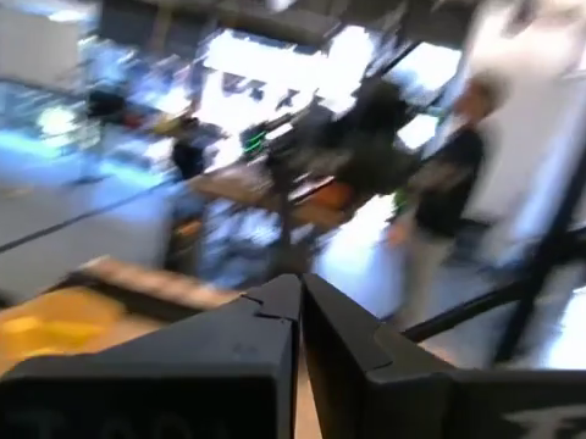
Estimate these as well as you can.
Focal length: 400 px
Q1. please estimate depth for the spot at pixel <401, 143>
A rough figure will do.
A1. It's roughly 38cm from the lens.

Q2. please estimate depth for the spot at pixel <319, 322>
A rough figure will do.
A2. It's roughly 8cm from the lens.

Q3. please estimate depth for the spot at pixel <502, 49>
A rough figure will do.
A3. It's roughly 357cm from the lens.

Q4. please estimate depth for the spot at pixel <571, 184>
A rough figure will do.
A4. It's roughly 59cm from the lens.

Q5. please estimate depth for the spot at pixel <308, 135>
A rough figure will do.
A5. It's roughly 40cm from the lens.

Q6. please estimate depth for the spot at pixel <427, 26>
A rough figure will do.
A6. It's roughly 373cm from the lens.

